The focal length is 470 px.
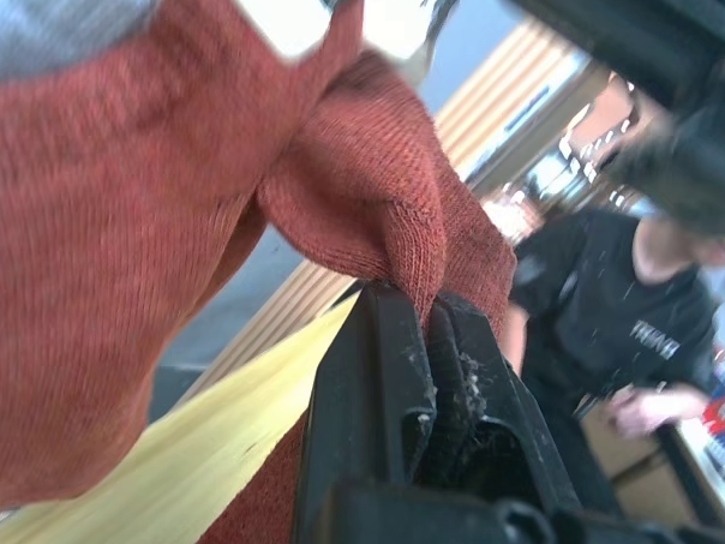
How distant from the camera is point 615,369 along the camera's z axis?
0.980m

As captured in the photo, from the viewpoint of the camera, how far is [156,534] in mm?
203

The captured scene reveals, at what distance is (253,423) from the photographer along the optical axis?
274 millimetres

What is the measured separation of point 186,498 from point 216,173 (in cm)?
18.8

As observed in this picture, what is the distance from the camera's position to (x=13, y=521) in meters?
0.180

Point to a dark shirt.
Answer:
(606, 308)

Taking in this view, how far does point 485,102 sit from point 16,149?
62.3cm

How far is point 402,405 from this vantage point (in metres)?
0.060

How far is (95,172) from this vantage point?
76 millimetres

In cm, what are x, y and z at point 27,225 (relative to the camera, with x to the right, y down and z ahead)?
(-5.2, -0.7, 7.2)

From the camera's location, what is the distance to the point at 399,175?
0.092m

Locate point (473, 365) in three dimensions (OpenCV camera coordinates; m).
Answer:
(0.016, 0.014, 0.070)

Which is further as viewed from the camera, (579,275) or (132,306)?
(579,275)

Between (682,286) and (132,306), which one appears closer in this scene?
(132,306)

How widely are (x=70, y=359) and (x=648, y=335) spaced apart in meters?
1.091

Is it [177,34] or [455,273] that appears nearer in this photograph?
[177,34]

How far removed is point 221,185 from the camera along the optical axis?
0.315 feet
